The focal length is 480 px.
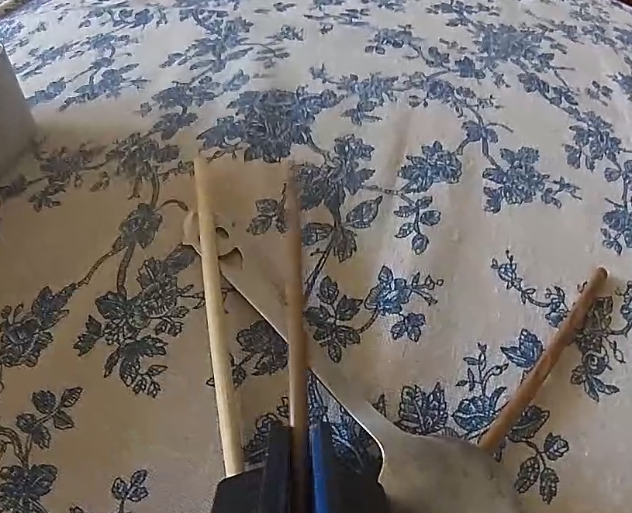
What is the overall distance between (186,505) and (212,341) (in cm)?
5.1

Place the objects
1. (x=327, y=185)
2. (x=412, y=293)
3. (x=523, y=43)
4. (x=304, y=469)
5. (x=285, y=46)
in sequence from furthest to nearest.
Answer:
(x=523, y=43)
(x=285, y=46)
(x=327, y=185)
(x=412, y=293)
(x=304, y=469)

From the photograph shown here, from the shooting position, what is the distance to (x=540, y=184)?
197 mm

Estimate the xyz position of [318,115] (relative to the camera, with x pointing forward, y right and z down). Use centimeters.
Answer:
(22.3, 0.1, -6.8)

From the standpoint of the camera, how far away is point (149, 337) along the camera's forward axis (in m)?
0.145

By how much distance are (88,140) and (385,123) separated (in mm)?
145

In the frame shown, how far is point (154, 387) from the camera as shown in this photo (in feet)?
0.441

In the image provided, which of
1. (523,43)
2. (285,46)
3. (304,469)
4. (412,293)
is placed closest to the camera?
(304,469)

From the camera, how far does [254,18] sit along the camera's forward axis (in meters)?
0.303

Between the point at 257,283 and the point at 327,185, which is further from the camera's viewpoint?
the point at 327,185

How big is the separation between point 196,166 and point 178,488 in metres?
0.131

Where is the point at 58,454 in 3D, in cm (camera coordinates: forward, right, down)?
(11.9, -7.7, 5.7)

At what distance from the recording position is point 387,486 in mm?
105

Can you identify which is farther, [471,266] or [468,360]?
[471,266]

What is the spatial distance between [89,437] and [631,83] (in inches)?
15.31

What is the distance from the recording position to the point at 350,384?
0.136 meters

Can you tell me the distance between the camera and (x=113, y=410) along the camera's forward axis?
130 millimetres

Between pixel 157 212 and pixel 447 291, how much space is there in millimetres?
113

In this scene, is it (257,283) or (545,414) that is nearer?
(545,414)

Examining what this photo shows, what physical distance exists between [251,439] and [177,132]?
0.492ft

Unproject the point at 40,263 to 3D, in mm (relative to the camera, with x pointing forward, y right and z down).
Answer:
(166, -108, 0)

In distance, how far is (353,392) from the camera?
13.4 centimetres

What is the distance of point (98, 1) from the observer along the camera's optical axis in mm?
363
